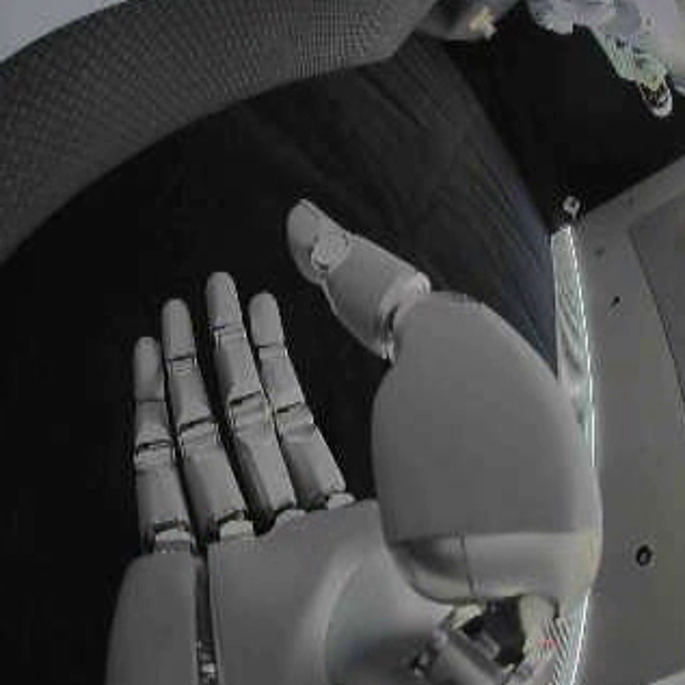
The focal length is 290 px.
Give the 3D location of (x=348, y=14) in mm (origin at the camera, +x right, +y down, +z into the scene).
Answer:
(5, -387, 321)

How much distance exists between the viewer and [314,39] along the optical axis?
0.323 meters

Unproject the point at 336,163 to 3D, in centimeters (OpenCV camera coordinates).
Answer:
(-2.4, -47.7, 89.2)

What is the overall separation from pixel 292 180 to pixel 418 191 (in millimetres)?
597

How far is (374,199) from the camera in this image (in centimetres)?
97.4

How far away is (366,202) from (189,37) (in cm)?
83.2

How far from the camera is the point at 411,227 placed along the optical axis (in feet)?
3.491

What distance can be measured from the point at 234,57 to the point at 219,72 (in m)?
0.021

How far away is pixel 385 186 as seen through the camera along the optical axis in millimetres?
1014

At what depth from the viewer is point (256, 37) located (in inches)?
9.30

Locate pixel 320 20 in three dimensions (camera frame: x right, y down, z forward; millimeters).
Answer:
(-33, -342, 293)

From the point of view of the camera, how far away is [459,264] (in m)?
1.202

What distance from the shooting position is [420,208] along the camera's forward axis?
111.0 centimetres

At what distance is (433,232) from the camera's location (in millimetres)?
1136

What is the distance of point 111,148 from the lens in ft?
0.597
